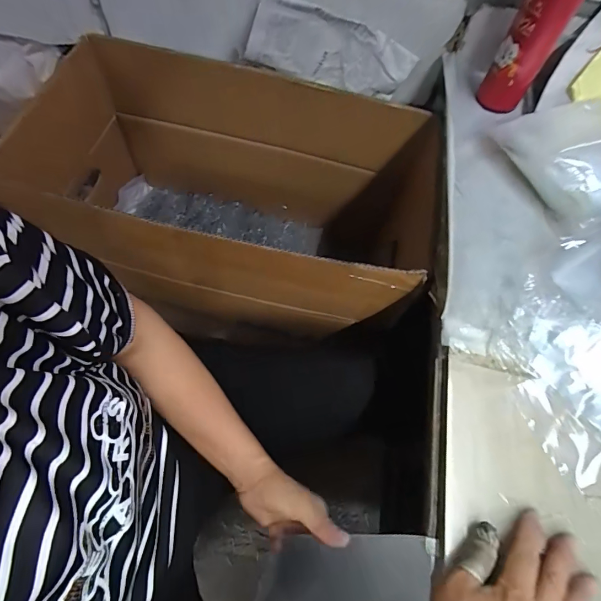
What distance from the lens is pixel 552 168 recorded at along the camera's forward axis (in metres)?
0.499

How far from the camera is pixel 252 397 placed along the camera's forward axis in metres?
0.580

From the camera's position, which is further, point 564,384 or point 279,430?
point 279,430

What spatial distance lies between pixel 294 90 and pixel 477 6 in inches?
12.21

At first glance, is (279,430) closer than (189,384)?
No

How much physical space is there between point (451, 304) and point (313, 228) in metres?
0.564

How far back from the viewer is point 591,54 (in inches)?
22.62

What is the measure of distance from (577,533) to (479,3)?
2.317 feet

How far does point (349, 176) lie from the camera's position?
788 mm

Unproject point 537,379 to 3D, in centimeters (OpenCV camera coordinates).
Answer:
(25.1, 8.2, 41.8)

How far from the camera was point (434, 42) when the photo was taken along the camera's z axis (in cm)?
63.2

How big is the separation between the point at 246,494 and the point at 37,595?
23.1 cm

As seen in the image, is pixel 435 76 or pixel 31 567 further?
pixel 435 76

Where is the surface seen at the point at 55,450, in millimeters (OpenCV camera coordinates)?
(-150, 91, 235)

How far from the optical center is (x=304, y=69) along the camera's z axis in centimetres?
68.4

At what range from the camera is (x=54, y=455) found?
0.767ft

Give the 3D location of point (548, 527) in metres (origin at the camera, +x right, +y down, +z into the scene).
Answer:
(0.221, 0.201, 0.359)

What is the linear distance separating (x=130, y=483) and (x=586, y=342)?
1.556ft

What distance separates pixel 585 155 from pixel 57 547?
2.145 feet

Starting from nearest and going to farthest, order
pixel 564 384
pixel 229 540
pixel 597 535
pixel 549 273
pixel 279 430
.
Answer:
1. pixel 597 535
2. pixel 564 384
3. pixel 549 273
4. pixel 279 430
5. pixel 229 540

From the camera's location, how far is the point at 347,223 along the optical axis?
923 mm

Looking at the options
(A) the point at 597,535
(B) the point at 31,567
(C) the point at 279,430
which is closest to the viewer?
(B) the point at 31,567

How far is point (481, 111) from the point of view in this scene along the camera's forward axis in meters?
0.611
